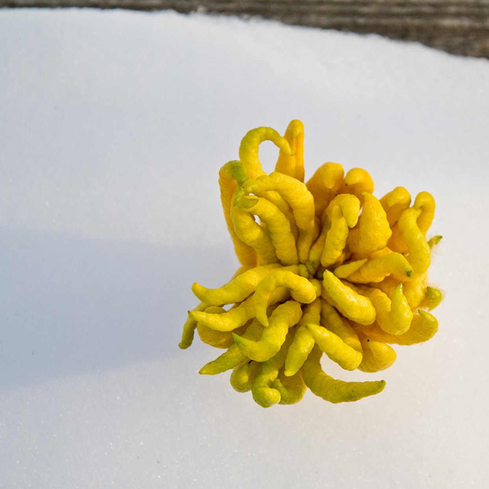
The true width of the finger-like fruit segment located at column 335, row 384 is 0.4 inches.
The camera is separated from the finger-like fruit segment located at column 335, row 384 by 16.6 inches.
